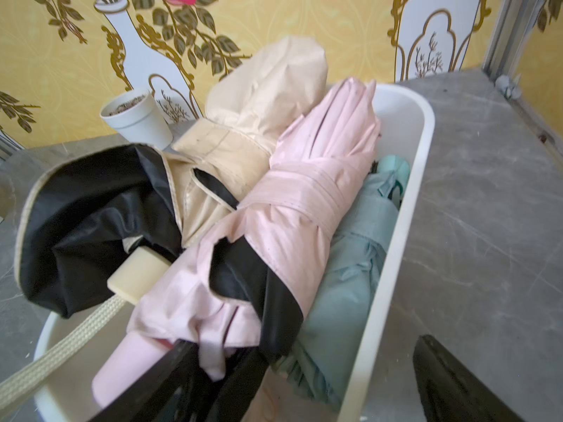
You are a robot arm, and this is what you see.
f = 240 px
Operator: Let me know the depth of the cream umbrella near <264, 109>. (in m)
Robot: 0.152 m
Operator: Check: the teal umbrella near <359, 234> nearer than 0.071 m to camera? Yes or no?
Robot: no
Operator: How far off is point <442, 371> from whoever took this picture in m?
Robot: 0.072 m
